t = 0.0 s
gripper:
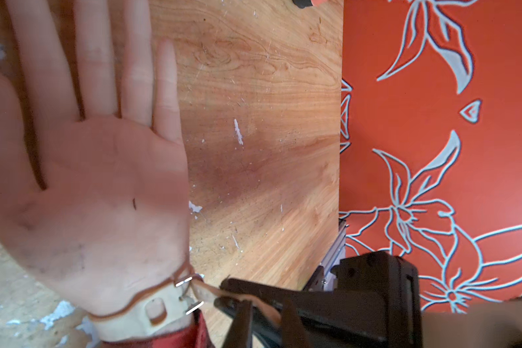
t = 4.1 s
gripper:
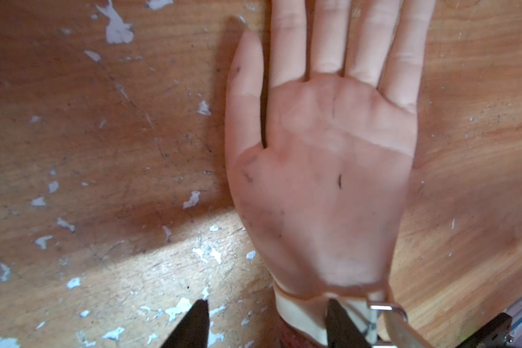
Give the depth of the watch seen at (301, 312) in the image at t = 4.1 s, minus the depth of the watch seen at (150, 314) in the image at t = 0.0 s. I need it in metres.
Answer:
-0.030m.
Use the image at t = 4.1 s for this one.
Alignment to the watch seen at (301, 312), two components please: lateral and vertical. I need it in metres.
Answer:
0.017m right, 0.012m down.
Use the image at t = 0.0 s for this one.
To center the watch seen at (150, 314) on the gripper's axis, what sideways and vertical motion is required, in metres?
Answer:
0.071m left, 0.041m down.
